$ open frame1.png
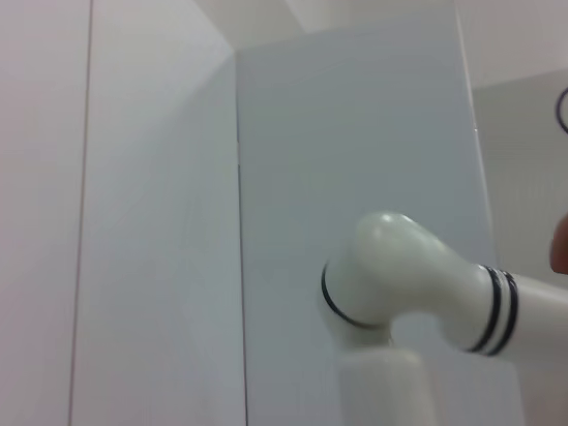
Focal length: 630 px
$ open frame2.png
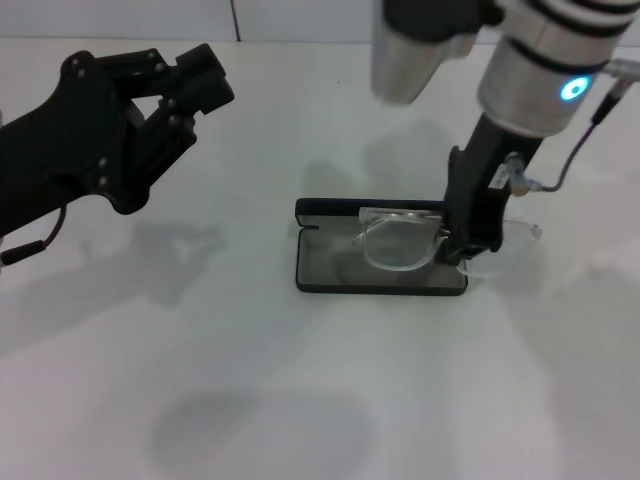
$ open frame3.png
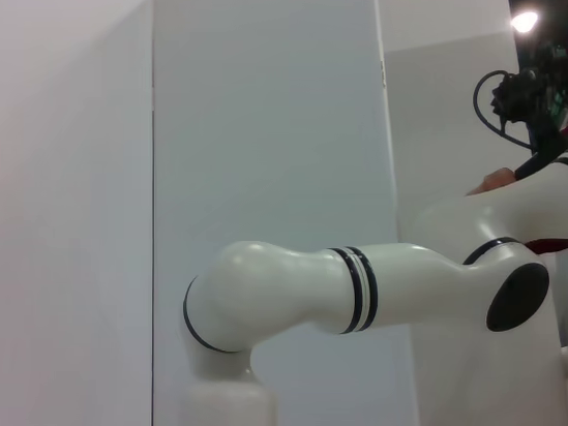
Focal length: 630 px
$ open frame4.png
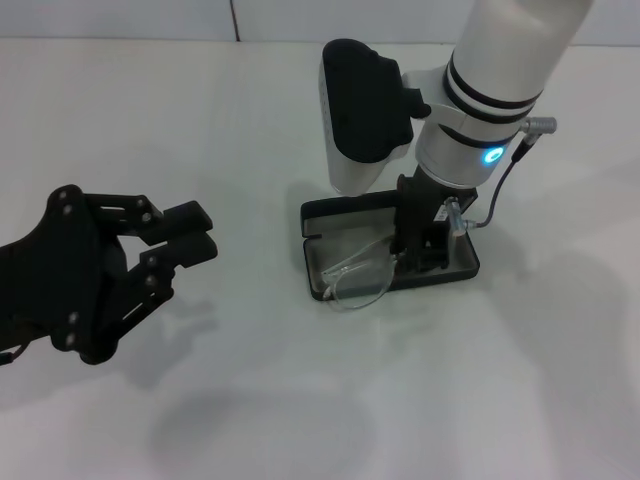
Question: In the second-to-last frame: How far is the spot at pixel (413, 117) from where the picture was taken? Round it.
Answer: around 85 inches

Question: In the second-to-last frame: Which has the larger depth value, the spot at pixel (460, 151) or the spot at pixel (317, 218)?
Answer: the spot at pixel (460, 151)

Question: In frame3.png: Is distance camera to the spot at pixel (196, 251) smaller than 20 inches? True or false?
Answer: false

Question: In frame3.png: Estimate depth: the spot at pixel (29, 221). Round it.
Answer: around 29 inches

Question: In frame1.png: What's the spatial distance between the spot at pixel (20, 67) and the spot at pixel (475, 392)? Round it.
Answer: around 27 inches

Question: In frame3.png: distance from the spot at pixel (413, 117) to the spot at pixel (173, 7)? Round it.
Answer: around 47 inches

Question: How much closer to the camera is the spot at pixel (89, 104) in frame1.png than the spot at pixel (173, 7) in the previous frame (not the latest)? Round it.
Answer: 17 inches

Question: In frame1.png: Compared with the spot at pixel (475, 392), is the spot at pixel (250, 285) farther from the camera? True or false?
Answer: true

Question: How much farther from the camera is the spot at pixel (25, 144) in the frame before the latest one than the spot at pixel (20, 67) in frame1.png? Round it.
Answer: 5 inches

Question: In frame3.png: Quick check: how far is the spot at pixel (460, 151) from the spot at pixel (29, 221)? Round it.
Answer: around 63 inches

